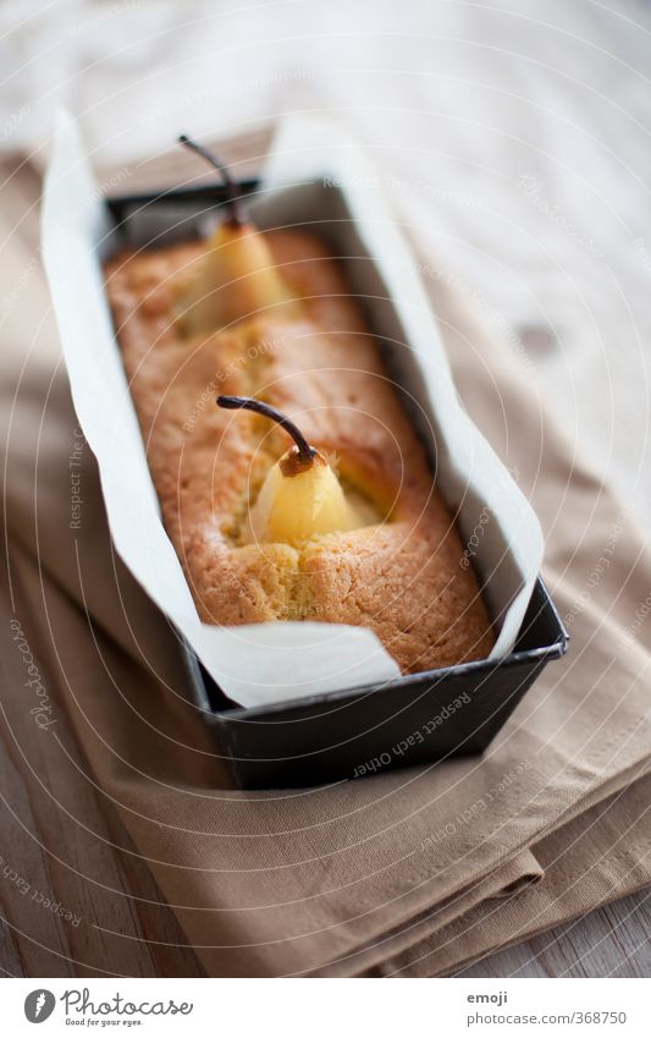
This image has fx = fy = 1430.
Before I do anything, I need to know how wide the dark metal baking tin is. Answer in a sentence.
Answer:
The estimated width of the dark metal baking tin is 100 millimeters.
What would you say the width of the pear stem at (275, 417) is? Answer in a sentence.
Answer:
A gripper closing on the pear stem at (275, 417) needs an opening of about 3 millimeters.
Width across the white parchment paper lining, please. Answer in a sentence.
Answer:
The real-world width of the white parchment paper lining is close to 114 millimeters.
